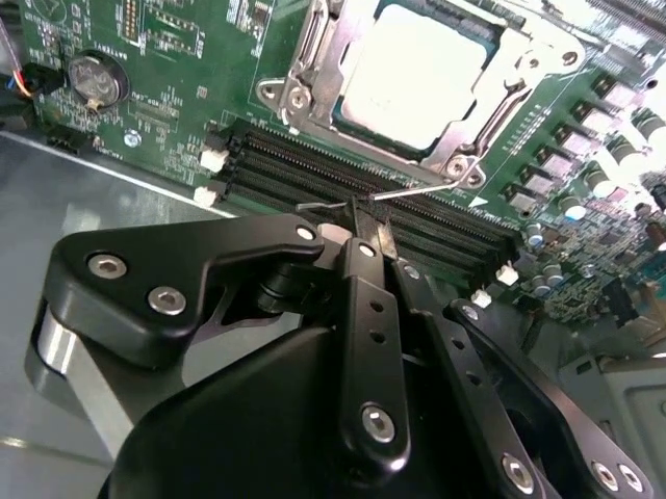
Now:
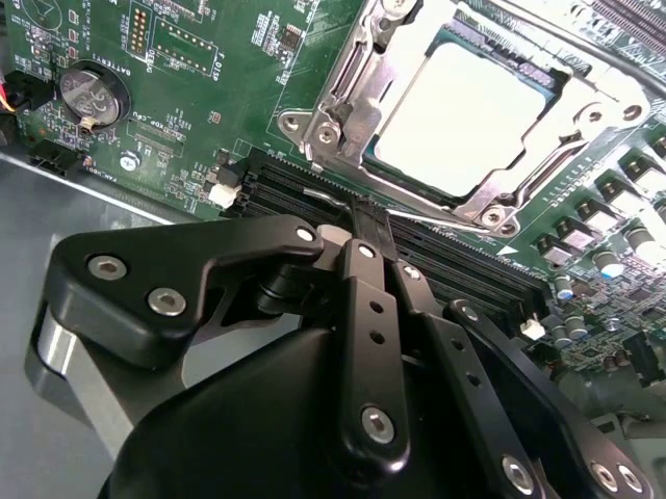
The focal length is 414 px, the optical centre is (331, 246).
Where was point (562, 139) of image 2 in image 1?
[509, 88]
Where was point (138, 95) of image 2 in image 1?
[135, 76]
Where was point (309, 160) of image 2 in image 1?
[286, 125]
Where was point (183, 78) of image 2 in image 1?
[172, 58]
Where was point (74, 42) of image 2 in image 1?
[78, 32]
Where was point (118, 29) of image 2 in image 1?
[113, 18]
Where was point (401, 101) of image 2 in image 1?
[359, 62]
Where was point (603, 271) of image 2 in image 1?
[566, 215]
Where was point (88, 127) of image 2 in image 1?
[94, 107]
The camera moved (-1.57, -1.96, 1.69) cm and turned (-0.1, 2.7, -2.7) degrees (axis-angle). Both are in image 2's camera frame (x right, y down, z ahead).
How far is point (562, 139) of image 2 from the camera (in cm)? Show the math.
Match in image 1: (509, 88)
Lens distortion: small
With the camera's turn undone = (509, 88) rotated by (0.1, -2.7, 2.7) degrees = (494, 98)
Parallax in x = 494 - 562 = -68 px
Pixels from centre = 494 - 331 = 163 px
Depth = (focal length × move right - pixels from centre × move ahead) / parallax = (414 × (-1.57) - 163 × 1.69) / (-68) = (-649.98 - 275.47) / (-68) = -925.45 / (-68) = 13.6 cm
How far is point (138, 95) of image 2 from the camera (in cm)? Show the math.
Match in image 1: (135, 76)
Lens distortion: small
With the camera's turn undone = (135, 76) rotated by (0.1, -2.7, 2.7) degrees = (119, 61)
Parallax in y = 61 - 95 = -34 px
Pixels from centre = 61 - 246 = -185 px
Depth = (focal length × move down - pixels from centre × move ahead) / parallax = (414 × (-1.96) - (-185) × 1.69) / (-34) = (-811.44 - (-312.65)) / (-34) = -498.79 / (-34) = 14.7 cm
